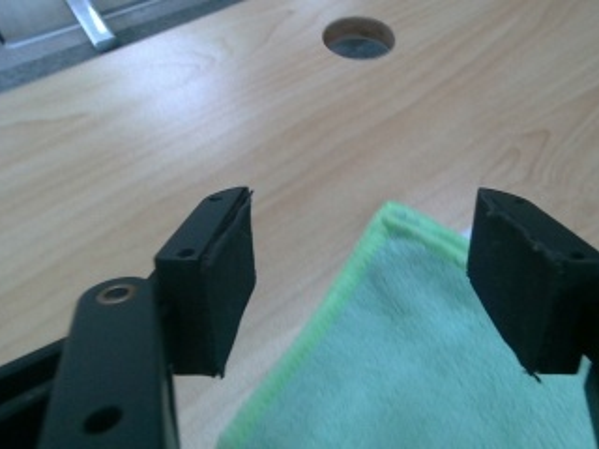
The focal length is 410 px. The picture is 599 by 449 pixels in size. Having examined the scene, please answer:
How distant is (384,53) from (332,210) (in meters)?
0.135

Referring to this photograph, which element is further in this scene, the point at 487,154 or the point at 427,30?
the point at 427,30

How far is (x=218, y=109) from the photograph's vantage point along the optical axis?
240 mm

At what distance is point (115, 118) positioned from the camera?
240 mm

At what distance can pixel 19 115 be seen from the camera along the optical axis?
0.245 meters

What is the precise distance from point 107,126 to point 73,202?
0.053 metres

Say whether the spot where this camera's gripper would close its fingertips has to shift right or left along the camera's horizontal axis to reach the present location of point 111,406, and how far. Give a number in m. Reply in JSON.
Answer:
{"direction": "left", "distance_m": 0.044}

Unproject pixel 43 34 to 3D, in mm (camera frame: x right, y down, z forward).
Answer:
(-794, -596, 1345)

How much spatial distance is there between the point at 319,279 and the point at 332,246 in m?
0.018

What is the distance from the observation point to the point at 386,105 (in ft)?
0.772

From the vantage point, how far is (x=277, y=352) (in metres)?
0.162

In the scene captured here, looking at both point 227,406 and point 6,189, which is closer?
point 227,406

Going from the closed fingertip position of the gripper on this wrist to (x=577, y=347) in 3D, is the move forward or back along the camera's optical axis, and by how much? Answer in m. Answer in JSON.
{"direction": "back", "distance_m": 0.035}

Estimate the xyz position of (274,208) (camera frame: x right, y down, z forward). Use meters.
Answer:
(-0.012, -0.008, 0.200)

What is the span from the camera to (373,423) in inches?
5.74

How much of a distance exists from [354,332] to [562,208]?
0.123m

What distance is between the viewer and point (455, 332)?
0.530 ft

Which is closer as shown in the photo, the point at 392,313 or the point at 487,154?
the point at 392,313

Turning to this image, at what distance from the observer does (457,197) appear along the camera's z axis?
0.198m

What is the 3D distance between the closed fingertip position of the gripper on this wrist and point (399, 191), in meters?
0.098

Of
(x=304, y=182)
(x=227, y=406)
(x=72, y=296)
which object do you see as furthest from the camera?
(x=304, y=182)

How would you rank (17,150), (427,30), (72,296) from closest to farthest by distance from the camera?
(72,296), (17,150), (427,30)

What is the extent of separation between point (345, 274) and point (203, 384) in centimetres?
7.2

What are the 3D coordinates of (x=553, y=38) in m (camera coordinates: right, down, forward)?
(0.177, -0.130, 0.266)

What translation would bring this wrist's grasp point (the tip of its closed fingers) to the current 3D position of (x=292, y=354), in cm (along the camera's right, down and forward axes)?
(-2.3, 4.9, 5.1)

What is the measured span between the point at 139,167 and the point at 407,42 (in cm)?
18.8

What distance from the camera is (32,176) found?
219mm
